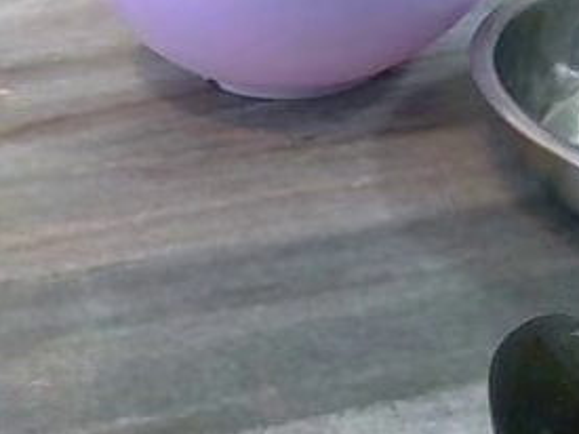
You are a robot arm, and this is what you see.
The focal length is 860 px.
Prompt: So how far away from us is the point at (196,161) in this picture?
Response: Approximately 24.3 centimetres.

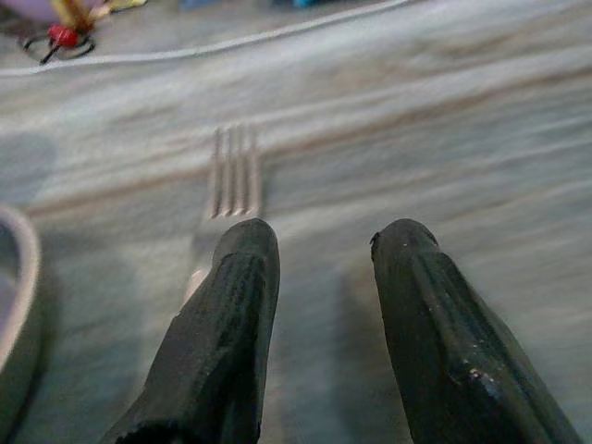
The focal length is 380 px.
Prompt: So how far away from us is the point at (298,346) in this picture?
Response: Approximately 10.3 centimetres.

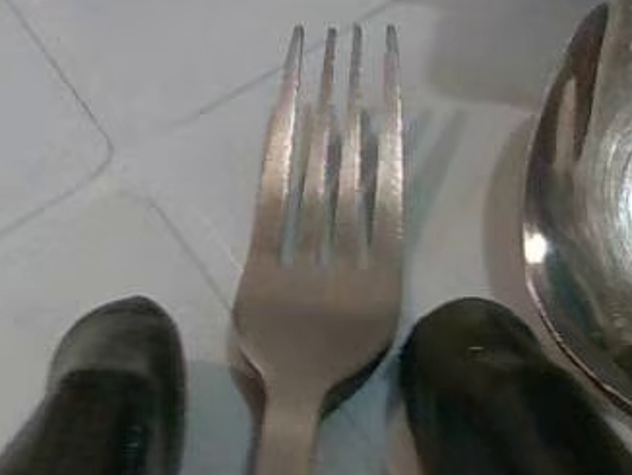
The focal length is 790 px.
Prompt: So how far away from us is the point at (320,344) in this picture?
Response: Approximately 10.5 centimetres.

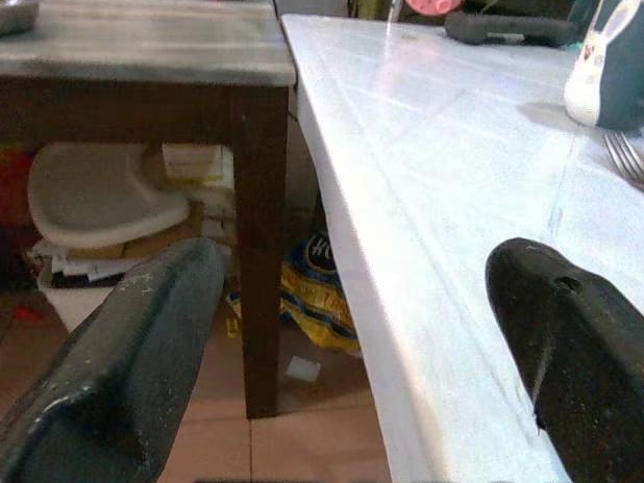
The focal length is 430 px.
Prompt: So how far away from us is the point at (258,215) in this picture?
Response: Approximately 54.8 centimetres.

